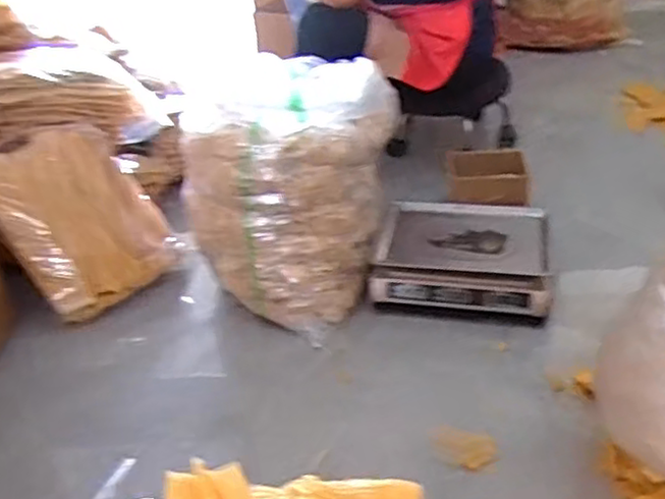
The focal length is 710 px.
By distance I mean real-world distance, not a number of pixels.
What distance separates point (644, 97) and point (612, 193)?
22.68 inches

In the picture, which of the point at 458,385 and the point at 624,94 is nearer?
the point at 458,385

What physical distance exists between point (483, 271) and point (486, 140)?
0.69m

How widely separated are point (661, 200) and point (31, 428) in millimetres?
1366

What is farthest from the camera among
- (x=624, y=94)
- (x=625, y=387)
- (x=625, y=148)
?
(x=624, y=94)

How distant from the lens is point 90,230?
4.306 ft

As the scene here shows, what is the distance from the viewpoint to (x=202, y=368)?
4.547 ft

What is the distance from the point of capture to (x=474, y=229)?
1.37 meters

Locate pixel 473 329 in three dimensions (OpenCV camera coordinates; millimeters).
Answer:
(256, 146, 1292)

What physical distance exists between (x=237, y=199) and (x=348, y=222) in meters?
0.20

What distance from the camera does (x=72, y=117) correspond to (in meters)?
1.39

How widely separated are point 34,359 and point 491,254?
0.84 metres

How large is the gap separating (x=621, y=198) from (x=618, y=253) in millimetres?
199

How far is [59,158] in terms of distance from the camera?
1286mm

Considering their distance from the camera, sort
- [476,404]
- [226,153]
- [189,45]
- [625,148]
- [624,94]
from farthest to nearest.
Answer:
[189,45] → [624,94] → [625,148] → [226,153] → [476,404]

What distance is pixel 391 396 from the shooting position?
1131 millimetres

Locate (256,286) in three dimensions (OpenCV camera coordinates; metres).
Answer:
(-0.140, 0.068, 1.301)

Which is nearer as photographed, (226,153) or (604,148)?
(226,153)

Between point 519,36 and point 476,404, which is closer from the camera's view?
point 476,404

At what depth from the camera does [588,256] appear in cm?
154.5

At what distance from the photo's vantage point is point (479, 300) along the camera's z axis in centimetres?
128.7

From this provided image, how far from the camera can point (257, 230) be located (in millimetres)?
1239

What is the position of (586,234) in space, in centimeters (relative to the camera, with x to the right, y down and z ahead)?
(56.8, -3.3, 158.8)
